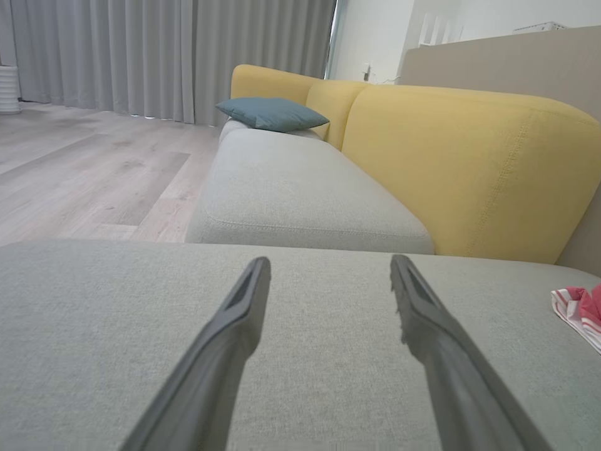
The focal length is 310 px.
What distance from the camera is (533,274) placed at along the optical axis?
51.1 centimetres

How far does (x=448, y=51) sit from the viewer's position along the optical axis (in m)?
1.327

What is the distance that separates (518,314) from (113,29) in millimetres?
3982

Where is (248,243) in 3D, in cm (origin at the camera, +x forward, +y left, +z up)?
(61.7, 10.1, -3.7)

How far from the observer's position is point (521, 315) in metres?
0.362

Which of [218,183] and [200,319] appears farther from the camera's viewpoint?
[218,183]

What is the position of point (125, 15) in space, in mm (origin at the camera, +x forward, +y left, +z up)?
(3073, 1673, 2010)

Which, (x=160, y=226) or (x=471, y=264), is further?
(x=160, y=226)

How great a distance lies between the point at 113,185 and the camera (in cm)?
156.2

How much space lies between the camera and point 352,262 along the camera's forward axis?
45.0cm

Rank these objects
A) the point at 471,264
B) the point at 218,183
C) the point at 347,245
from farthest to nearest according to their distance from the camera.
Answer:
the point at 218,183, the point at 347,245, the point at 471,264

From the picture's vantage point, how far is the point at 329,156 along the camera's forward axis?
1241 mm

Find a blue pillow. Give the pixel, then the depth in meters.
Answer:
(272,114), 1.652 meters

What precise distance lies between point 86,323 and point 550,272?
73.5 centimetres

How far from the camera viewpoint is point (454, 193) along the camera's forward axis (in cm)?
72.0

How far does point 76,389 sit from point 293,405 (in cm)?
15.7

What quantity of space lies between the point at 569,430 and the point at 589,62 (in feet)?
3.051

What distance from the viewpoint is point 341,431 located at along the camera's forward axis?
21.2cm
